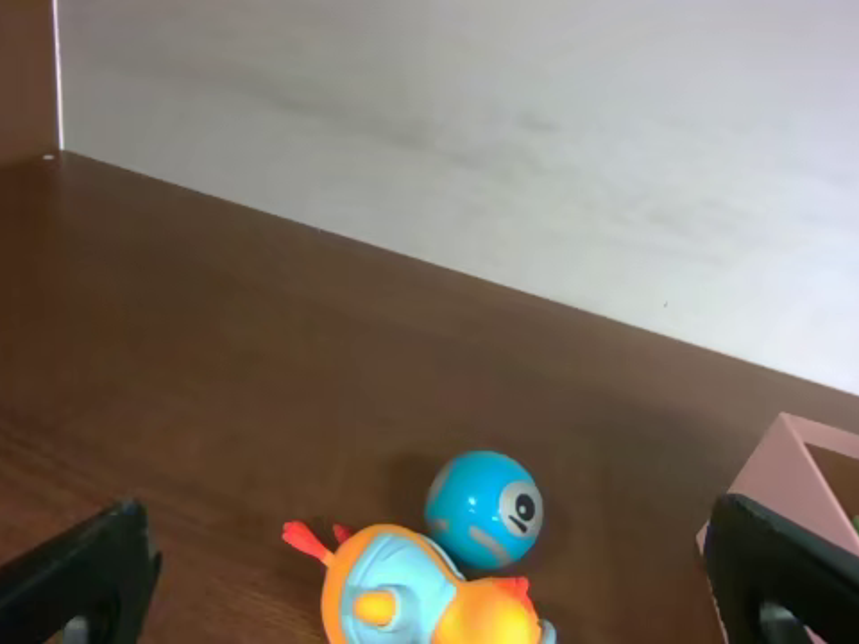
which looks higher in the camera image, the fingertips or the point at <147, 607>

The fingertips

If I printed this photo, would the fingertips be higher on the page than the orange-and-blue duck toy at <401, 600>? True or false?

True

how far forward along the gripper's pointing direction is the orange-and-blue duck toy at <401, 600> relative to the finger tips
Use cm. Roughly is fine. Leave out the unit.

8

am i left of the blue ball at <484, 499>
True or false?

True

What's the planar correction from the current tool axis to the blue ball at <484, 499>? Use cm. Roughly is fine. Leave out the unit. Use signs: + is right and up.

(2, -12)

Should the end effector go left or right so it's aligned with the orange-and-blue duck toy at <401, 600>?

left

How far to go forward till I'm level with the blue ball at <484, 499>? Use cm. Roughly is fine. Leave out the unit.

14

